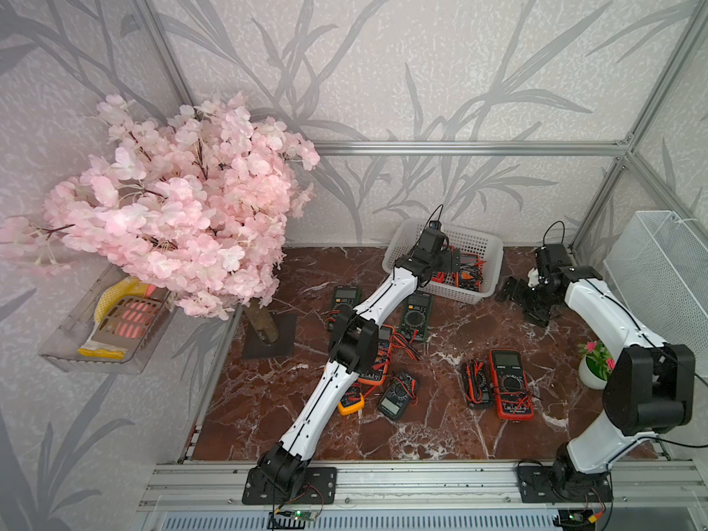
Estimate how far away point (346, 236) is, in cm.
124.4
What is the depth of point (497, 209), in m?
1.164
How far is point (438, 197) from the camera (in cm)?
112.3
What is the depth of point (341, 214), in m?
1.170
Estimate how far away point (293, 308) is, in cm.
106.4
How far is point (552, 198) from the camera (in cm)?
112.9
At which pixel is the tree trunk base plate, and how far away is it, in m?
(284, 343), 0.977 m
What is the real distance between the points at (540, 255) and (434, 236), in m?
0.254
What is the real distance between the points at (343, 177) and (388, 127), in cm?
21.8
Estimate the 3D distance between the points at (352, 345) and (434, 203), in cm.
61.8
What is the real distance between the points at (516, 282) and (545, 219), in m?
0.484
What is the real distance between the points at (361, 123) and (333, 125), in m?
0.080
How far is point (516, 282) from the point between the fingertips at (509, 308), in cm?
10.6
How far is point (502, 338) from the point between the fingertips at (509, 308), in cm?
13.3
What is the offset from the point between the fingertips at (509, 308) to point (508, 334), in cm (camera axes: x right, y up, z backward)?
2.9, -8.8, -9.9
